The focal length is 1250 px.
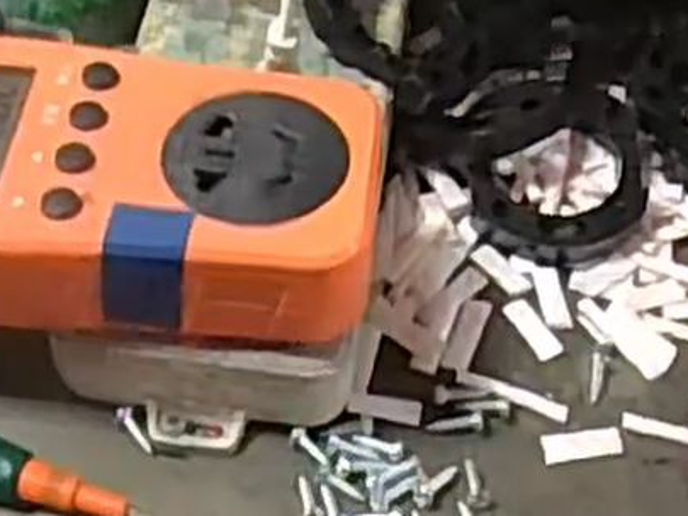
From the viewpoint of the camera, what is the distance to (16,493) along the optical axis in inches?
11.56

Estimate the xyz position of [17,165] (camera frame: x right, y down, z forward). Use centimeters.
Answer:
(-7.3, -2.1, 28.1)

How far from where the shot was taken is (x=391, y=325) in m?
0.336

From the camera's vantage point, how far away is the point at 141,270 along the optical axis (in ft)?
0.899

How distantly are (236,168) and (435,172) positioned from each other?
0.330ft

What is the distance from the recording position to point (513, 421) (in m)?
0.321

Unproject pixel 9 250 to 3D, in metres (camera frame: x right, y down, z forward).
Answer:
(-0.073, -0.002, 0.274)

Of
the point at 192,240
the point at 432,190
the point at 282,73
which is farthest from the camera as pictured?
the point at 432,190

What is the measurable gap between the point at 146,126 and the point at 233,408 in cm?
7.2

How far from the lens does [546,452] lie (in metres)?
0.317

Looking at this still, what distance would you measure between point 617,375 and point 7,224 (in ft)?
0.534

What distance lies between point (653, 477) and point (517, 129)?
0.109 m

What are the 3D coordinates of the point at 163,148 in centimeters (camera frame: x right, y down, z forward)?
(-4.1, -2.5, 28.6)

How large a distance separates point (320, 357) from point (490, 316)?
2.57 inches

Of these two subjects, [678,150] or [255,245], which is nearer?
[255,245]

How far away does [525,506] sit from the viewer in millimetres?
305

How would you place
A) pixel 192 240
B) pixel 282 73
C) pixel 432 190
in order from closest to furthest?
1. pixel 192 240
2. pixel 282 73
3. pixel 432 190

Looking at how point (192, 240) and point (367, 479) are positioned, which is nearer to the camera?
point (192, 240)

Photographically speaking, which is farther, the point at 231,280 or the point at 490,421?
the point at 490,421

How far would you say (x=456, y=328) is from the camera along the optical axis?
1.107 feet

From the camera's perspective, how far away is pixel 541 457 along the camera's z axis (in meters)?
0.316

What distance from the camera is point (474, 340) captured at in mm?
335

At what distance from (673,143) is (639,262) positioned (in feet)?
0.130
